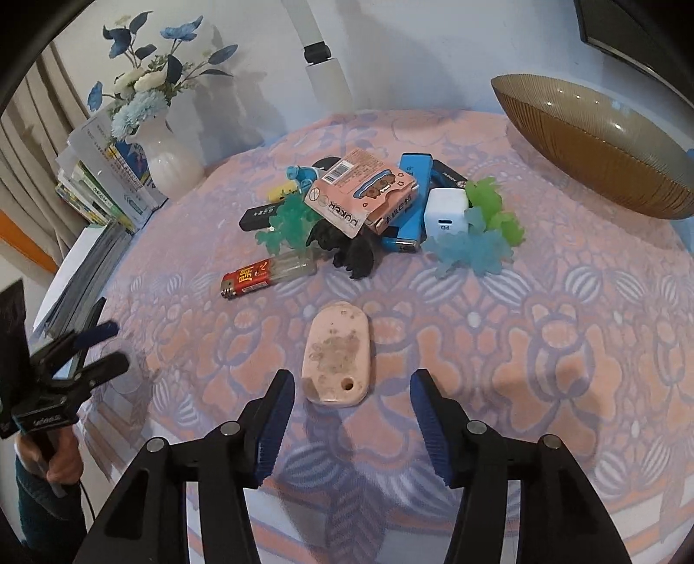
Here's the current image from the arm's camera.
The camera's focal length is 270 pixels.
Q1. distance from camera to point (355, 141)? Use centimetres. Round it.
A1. 26

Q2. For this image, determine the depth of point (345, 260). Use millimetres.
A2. 164

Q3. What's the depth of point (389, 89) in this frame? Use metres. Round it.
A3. 0.32

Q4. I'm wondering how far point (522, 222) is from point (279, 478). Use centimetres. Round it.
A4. 22

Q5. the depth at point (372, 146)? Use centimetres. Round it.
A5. 26

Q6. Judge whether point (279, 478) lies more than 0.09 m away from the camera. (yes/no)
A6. Yes.

